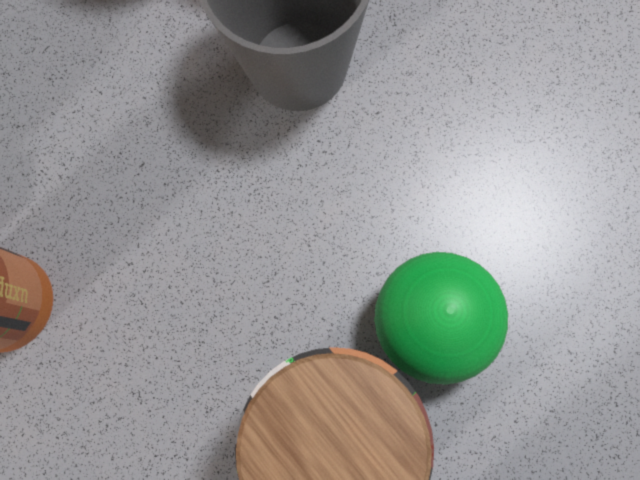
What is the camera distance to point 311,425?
0.269m

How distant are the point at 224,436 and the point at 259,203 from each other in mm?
132

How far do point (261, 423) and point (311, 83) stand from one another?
18.0cm

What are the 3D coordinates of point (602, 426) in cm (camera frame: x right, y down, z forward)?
(15.1, 10.0, 36.3)

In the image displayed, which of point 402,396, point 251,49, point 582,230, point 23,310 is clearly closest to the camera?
point 402,396

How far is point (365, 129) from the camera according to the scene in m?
0.403

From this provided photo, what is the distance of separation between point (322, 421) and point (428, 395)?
4.60 inches

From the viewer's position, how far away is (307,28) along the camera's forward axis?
1.357 ft

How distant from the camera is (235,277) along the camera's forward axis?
387 mm

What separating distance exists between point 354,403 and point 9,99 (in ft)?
0.958

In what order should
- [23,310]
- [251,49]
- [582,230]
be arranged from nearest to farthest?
[251,49], [23,310], [582,230]

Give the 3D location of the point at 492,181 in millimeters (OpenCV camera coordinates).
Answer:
(100, -34, 393)

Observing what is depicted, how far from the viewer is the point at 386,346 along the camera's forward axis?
1.094ft

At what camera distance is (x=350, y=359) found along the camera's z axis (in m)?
0.274

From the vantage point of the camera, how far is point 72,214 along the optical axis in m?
0.399

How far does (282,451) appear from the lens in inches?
10.51

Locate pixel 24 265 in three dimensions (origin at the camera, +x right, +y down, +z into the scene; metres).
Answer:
(-0.159, 0.014, 0.365)

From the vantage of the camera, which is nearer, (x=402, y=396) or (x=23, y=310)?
(x=402, y=396)

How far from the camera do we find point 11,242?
1.300 ft

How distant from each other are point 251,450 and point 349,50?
0.202 m

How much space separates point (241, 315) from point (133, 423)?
83 millimetres
